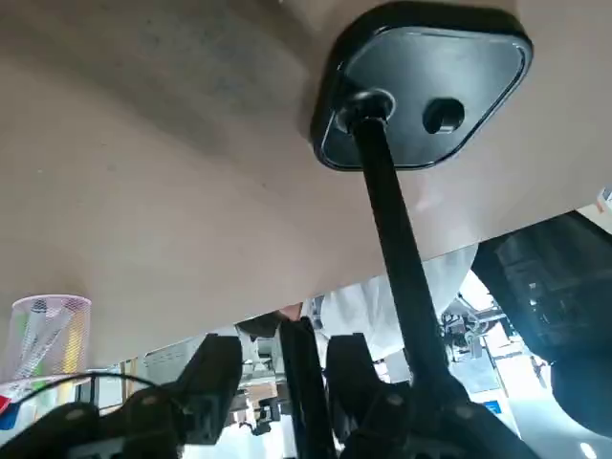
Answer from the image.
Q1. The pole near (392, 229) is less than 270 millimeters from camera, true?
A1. Yes.

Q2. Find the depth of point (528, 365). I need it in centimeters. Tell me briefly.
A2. Point (528, 365) sits 474.3 centimeters from the camera.

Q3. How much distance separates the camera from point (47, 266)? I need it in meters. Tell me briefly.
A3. Measured from the camera, point (47, 266) is 0.366 meters away.

